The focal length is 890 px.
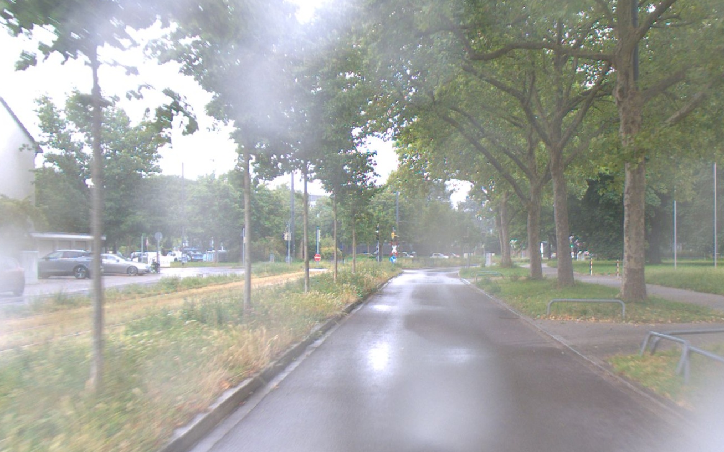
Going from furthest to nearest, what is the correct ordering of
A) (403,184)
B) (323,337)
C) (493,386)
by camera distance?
(403,184)
(323,337)
(493,386)

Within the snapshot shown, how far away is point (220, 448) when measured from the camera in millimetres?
7051

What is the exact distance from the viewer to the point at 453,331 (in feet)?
56.1

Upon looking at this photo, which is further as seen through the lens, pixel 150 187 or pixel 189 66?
pixel 150 187

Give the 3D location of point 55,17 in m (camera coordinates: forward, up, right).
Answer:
(7.32, 1.57, -2.42)

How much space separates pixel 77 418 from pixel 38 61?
3.47 metres

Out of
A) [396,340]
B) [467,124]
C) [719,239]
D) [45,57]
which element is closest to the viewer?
[45,57]

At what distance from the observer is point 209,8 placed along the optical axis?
8050mm

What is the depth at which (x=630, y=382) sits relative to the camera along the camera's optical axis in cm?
1033

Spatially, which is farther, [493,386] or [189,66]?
[189,66]

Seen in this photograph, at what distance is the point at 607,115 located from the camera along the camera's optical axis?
37.1 metres

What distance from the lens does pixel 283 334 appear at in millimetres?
13079

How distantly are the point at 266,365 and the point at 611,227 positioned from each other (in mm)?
58160

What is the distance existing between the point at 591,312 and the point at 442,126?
21898 mm

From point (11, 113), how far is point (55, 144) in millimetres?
3487

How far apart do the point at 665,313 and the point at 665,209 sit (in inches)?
1902

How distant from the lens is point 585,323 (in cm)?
1862

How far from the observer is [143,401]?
7.74 meters

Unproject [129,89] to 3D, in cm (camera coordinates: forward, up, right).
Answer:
(856, 121, -215)

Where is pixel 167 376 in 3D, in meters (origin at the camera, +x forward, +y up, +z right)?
(9.33, -1.47, -1.99)

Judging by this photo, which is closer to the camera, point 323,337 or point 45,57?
point 45,57

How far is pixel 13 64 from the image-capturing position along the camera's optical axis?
8.21m

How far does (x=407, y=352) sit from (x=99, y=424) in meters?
6.87
